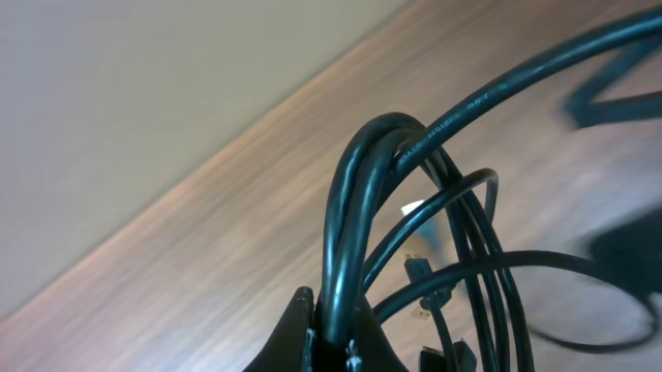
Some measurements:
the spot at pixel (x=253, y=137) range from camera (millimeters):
504
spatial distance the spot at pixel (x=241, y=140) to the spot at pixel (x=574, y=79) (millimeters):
445
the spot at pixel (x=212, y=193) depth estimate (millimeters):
473
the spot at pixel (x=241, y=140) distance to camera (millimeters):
512
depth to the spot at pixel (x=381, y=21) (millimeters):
551
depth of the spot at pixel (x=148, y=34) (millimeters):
372
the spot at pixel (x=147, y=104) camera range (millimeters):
417
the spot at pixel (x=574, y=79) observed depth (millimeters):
392
